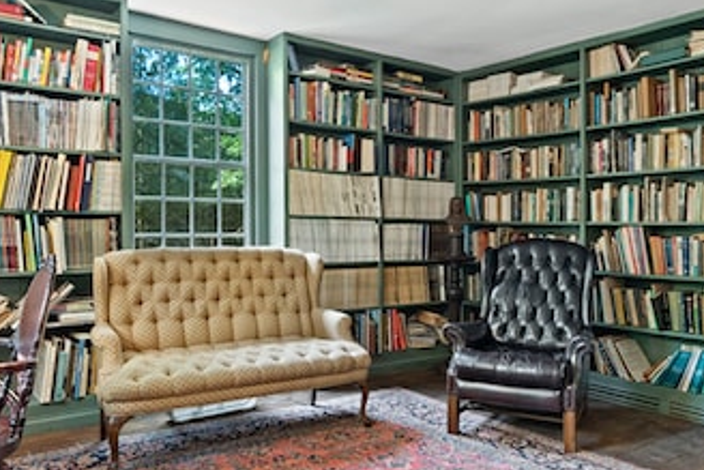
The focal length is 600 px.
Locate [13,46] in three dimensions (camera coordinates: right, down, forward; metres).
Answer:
(-1.79, -1.02, 3.48)

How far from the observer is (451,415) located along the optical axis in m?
3.22

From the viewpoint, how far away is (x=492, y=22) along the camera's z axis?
12.6 ft

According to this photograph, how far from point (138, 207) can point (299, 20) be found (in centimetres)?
161

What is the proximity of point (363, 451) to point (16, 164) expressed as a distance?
2.40m

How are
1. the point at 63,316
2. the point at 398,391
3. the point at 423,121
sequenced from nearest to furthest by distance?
the point at 63,316 → the point at 398,391 → the point at 423,121

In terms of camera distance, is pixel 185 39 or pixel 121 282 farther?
pixel 185 39

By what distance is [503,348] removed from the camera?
338 cm

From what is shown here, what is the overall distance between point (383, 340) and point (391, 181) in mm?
1248

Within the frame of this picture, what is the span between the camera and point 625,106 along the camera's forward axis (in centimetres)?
383

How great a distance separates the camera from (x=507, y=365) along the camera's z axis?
3072mm

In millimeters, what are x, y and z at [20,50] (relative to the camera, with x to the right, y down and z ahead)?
(-1770, -1005, 3499)

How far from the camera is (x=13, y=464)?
10.0 ft

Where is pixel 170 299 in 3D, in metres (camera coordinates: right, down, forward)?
(-1.00, 0.36, 3.54)

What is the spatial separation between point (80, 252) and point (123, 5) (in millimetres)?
1478

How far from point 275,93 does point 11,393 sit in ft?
8.84

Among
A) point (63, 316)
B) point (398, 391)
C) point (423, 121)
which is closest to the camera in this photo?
point (63, 316)

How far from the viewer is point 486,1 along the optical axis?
11.4 ft

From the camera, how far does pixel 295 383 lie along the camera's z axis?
3.16m

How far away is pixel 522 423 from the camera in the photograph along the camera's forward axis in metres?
3.40

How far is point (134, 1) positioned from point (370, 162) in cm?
190

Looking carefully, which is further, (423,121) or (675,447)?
(423,121)

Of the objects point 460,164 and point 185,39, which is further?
point 460,164
